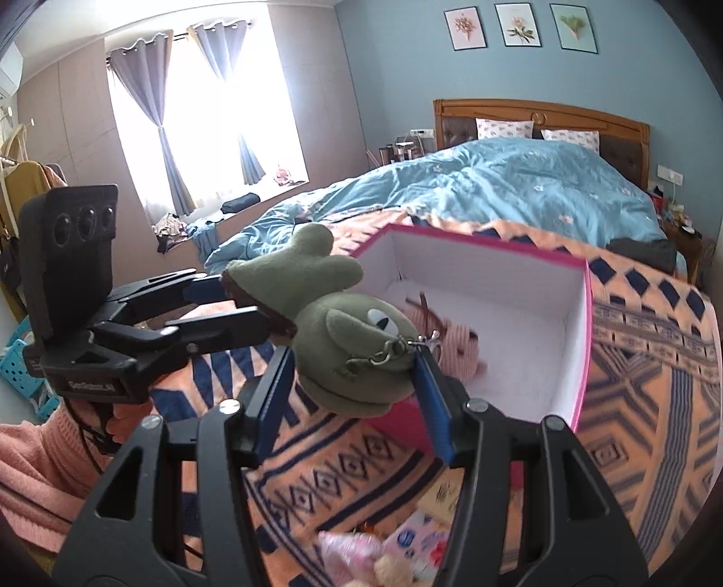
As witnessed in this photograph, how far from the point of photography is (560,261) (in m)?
0.26

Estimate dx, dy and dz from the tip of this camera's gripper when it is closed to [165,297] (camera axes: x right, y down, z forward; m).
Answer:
(-0.129, -0.027, 0.033)

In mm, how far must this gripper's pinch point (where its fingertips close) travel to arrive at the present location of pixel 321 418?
200

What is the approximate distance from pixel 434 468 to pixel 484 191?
1.06 meters

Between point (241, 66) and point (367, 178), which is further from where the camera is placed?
point (241, 66)

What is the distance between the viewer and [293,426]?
28.5cm

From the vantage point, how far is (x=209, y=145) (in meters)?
1.97

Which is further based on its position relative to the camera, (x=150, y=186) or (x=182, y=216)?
(x=182, y=216)

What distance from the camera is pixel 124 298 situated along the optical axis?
0.469ft

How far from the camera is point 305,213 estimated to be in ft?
3.80

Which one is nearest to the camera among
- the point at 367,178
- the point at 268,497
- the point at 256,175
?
the point at 268,497

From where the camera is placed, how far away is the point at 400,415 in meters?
0.20

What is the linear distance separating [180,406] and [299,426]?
19.5cm

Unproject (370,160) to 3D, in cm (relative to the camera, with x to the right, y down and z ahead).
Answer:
(22.1, -133.8, 281.3)

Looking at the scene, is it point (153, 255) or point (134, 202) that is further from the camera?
point (153, 255)

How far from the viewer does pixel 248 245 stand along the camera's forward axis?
1.01 metres

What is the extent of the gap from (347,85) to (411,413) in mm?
3015

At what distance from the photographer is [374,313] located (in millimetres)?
118

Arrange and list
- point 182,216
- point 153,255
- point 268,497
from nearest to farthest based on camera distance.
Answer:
1. point 268,497
2. point 153,255
3. point 182,216

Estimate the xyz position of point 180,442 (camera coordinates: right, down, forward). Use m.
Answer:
(-0.050, 0.047, 0.060)

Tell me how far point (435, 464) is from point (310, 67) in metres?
2.87

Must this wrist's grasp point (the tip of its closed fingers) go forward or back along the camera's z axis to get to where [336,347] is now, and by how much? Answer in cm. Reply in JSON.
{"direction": "back", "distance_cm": 2.0}

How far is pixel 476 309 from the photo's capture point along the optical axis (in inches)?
14.41

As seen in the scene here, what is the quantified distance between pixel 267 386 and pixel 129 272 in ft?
7.12

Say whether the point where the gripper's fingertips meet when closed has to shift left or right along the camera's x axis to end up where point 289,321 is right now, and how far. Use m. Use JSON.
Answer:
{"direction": "left", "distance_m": 0.032}

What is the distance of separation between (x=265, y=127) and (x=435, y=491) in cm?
271.8

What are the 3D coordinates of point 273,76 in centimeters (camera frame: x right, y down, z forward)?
(-69.4, -185.9, 192.1)
